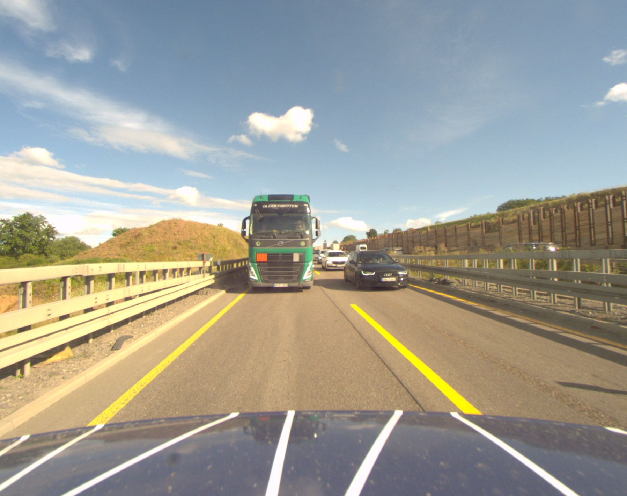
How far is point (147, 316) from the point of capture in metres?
6.26

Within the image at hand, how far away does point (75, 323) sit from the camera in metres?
4.33

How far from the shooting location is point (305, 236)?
11881 millimetres

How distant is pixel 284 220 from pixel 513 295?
26.6 ft

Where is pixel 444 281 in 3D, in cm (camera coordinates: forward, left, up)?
(1316, -518, -136)

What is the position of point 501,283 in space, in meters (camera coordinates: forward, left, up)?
(9.63, -5.39, -1.03)

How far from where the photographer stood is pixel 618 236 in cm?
2339

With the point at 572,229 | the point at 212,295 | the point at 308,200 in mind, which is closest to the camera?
the point at 212,295

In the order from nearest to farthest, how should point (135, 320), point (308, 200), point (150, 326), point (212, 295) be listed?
1. point (135, 320)
2. point (150, 326)
3. point (212, 295)
4. point (308, 200)

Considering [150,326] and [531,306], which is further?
[531,306]

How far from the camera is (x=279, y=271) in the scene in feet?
36.9

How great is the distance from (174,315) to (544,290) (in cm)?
915

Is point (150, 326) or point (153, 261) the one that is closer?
point (150, 326)

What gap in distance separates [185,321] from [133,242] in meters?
75.4

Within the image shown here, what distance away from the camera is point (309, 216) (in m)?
12.0

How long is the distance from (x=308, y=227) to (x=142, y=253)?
6602 cm

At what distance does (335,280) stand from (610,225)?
69.9 ft

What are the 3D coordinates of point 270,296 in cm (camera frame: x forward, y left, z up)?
(1160, 165, -177)

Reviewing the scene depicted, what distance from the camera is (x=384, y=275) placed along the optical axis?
11.9 m

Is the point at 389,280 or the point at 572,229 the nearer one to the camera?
the point at 389,280

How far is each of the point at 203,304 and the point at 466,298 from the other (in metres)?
8.27

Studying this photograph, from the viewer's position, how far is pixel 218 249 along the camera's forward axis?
3006 inches

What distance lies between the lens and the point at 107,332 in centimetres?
490
